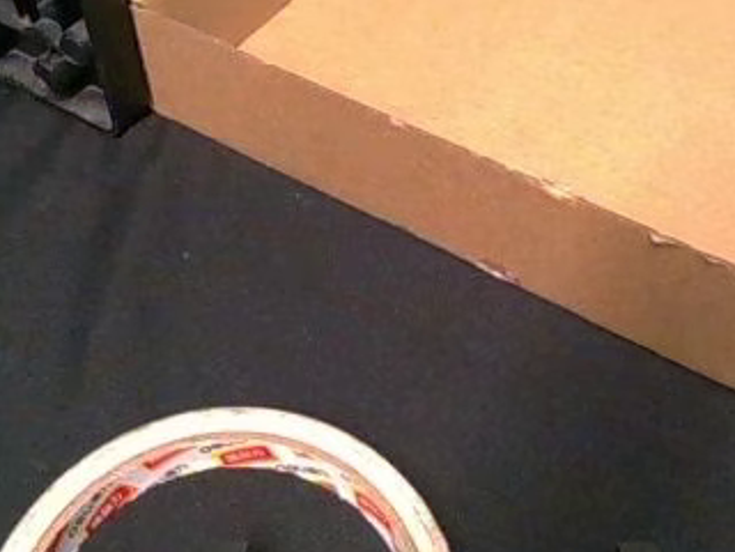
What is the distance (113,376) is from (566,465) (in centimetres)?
10.7

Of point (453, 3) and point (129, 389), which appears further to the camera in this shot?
point (453, 3)

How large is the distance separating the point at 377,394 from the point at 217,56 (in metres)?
0.098

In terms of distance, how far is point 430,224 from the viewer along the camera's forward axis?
0.773ft

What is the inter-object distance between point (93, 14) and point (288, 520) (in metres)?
0.137

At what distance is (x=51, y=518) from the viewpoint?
0.606ft

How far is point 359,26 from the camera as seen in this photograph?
0.299m

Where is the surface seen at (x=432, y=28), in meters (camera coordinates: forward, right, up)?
(0.298, 0.022, 0.081)

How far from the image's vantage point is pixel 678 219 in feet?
0.804

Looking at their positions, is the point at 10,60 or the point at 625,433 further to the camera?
the point at 10,60

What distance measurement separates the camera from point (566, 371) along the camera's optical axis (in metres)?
0.215

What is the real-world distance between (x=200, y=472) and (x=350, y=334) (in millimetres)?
49

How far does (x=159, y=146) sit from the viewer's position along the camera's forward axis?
0.872 feet

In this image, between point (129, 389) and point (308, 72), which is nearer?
point (129, 389)

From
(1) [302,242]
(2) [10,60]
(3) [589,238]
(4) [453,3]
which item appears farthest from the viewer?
(4) [453,3]

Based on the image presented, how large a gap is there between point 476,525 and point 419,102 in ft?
0.445

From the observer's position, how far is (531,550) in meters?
0.187

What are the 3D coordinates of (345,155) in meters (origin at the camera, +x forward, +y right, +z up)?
(0.235, -0.005, 0.031)

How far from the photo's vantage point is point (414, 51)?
291mm

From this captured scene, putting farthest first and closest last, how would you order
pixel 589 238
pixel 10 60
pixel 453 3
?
pixel 453 3
pixel 10 60
pixel 589 238

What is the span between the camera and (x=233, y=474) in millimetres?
200

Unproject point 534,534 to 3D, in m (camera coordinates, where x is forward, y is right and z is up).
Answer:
(0.190, 0.035, -0.055)

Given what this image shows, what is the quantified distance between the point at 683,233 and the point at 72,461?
16.5 cm
